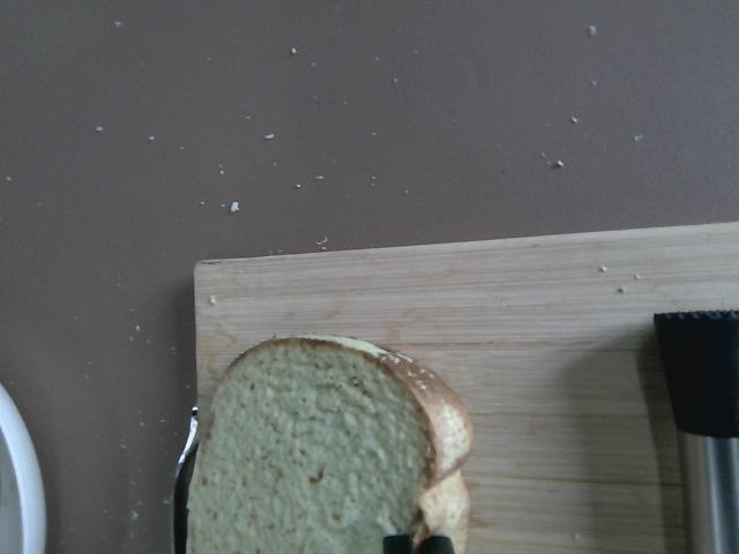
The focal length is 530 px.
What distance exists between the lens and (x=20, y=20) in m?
0.296

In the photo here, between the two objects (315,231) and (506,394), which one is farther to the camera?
(315,231)

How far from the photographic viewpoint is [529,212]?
213 millimetres

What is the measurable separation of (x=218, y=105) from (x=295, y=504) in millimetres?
184

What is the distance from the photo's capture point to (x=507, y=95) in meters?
0.219

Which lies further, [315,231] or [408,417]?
[315,231]

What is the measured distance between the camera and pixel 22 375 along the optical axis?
0.279 m

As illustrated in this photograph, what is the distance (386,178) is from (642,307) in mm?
112

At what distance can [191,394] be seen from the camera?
0.821 ft

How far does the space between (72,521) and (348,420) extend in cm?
18.8

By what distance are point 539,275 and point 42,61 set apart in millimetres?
283

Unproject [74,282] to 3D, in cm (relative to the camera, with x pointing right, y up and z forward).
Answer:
(-15.2, -0.4, 27.3)

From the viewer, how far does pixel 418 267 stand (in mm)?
206

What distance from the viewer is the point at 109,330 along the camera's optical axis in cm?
26.6

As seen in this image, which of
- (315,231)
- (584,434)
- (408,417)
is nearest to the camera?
(408,417)

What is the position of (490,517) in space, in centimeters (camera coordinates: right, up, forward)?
(4.3, -8.8, 19.3)

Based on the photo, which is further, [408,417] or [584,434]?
[584,434]

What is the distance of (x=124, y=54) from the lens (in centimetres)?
27.4

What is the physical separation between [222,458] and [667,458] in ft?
0.497

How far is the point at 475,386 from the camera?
0.647 feet

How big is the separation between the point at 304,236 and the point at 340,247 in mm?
18

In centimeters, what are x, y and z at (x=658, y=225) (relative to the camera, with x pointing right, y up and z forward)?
(10.8, 1.9, 20.0)

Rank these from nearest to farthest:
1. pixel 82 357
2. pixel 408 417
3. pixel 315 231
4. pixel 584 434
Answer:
1. pixel 408 417
2. pixel 584 434
3. pixel 315 231
4. pixel 82 357
